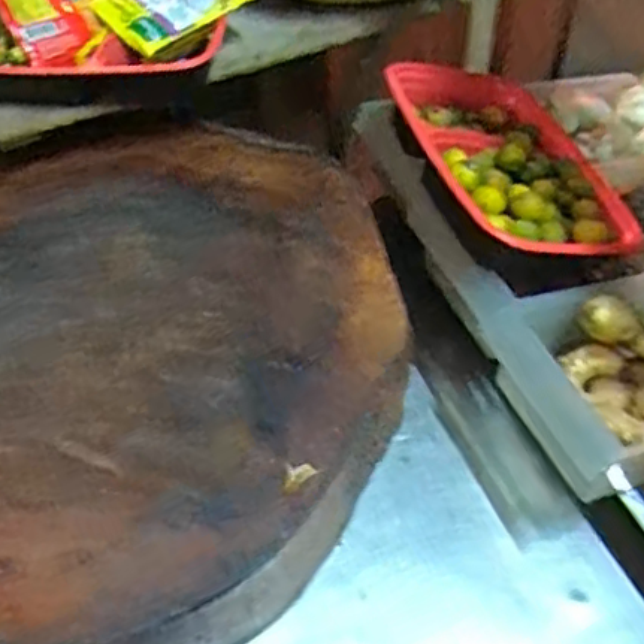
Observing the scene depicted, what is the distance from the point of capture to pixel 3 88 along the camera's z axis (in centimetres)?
67.5

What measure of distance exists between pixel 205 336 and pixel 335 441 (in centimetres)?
12.7

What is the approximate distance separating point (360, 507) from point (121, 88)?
0.382 m

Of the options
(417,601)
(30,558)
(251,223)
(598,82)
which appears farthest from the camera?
(598,82)

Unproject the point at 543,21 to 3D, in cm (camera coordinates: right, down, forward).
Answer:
(39.4, -53.5, 151.1)

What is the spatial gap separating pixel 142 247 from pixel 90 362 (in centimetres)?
11.6

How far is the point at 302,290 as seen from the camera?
2.039ft

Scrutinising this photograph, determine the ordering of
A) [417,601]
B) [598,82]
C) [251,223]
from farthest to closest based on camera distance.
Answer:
1. [598,82]
2. [251,223]
3. [417,601]

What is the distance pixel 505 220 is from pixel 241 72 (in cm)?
29.4

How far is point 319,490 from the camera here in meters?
0.526

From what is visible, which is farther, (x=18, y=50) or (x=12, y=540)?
(x=18, y=50)

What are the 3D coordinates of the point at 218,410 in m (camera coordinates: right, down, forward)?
(-0.069, 0.059, 0.567)

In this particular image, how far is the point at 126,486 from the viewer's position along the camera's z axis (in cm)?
53.5

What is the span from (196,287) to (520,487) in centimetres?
28.3

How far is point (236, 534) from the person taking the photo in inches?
20.23

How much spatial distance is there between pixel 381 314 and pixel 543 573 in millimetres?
212

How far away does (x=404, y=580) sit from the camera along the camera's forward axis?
58.8 centimetres

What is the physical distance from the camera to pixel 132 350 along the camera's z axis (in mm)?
594

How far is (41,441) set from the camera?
0.550m

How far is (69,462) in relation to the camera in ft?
1.772

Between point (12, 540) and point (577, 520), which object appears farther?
point (577, 520)

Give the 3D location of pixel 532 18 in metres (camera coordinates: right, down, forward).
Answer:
(0.371, -0.535, 1.496)

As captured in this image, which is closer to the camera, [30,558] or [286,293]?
[30,558]
